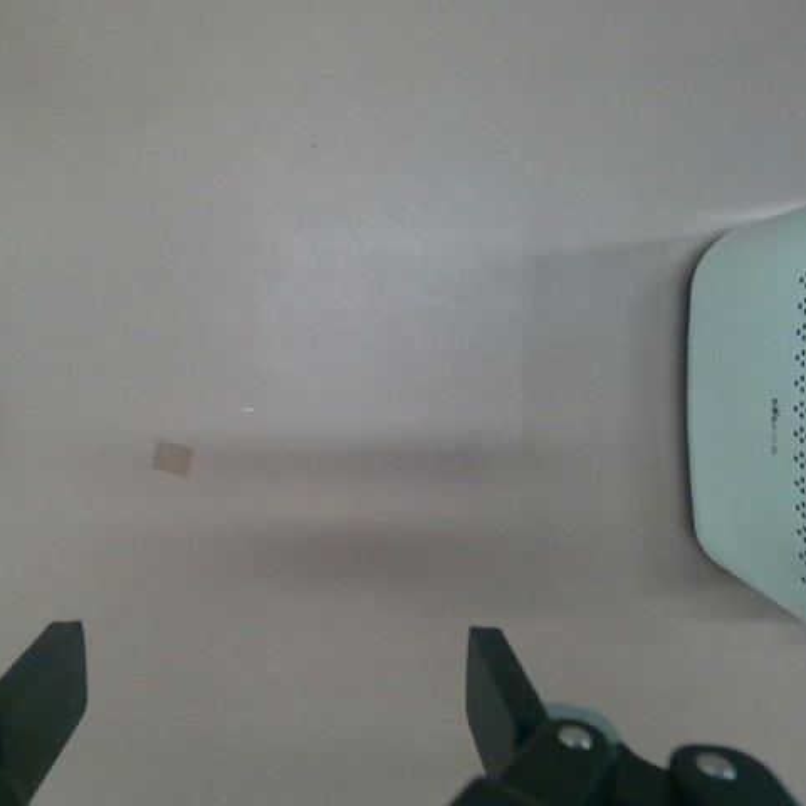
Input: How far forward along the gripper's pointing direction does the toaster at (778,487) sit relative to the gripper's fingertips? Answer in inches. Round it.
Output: ~8 inches
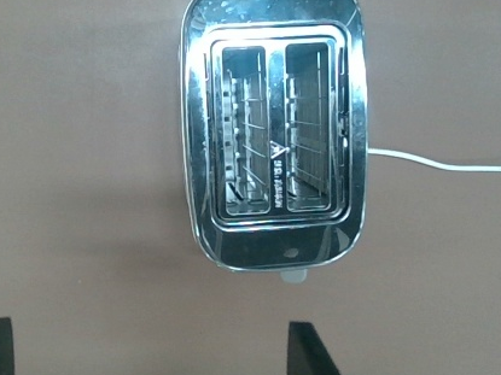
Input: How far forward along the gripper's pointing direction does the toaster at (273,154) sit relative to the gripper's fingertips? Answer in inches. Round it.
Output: ~9 inches
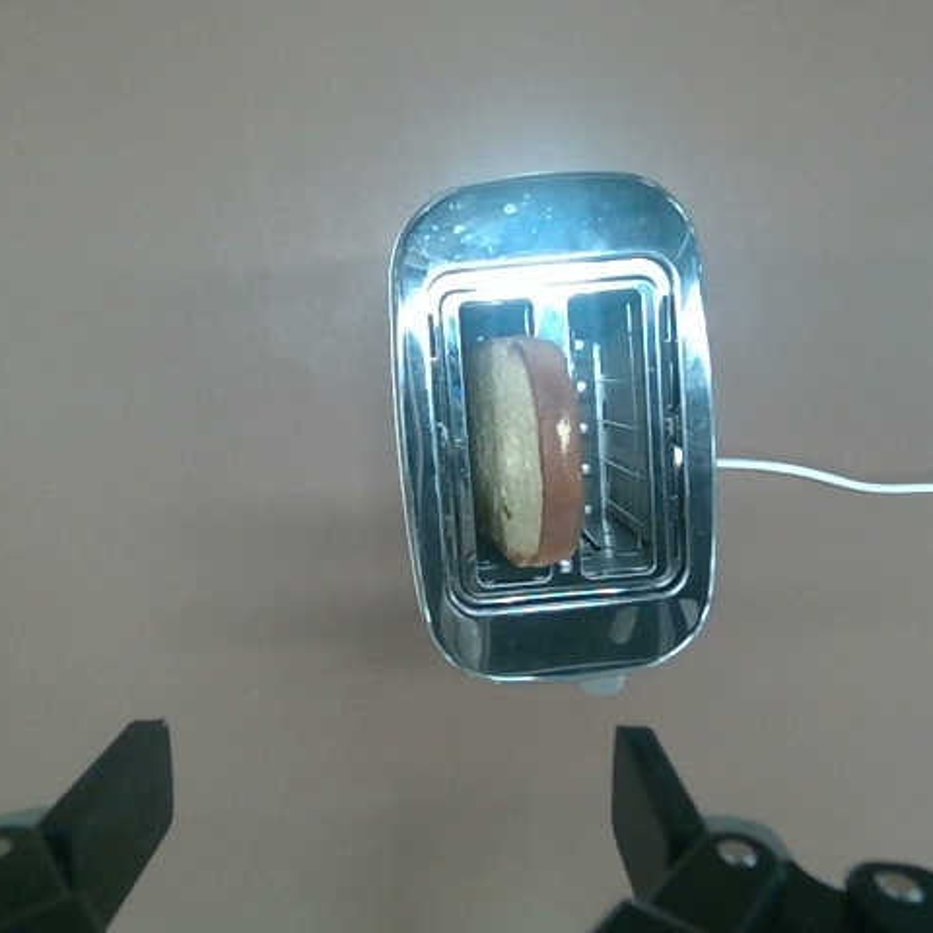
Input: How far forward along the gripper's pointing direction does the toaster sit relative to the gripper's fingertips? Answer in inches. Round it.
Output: ~8 inches
